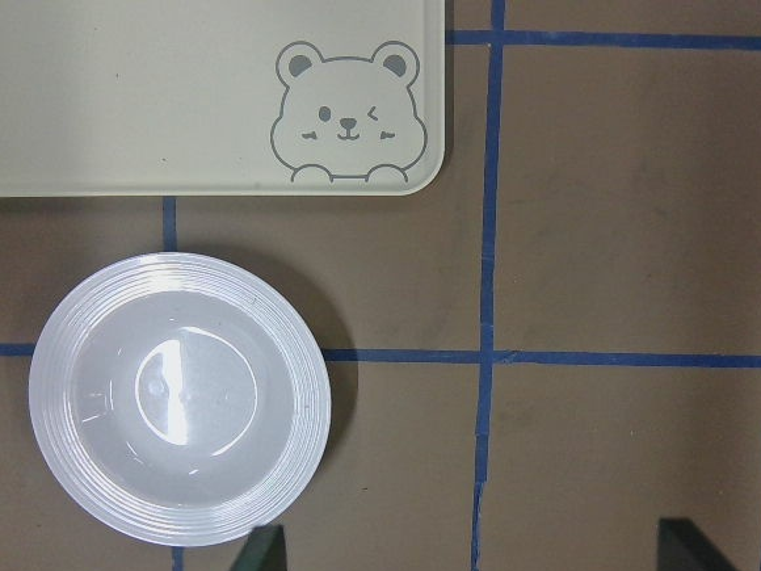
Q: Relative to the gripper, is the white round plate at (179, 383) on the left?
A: yes
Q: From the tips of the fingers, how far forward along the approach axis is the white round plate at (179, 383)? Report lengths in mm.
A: 311 millimeters
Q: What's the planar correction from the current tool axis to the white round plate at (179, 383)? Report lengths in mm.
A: 202 millimeters left, 30 millimeters down
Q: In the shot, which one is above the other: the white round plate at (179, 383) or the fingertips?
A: the white round plate at (179, 383)
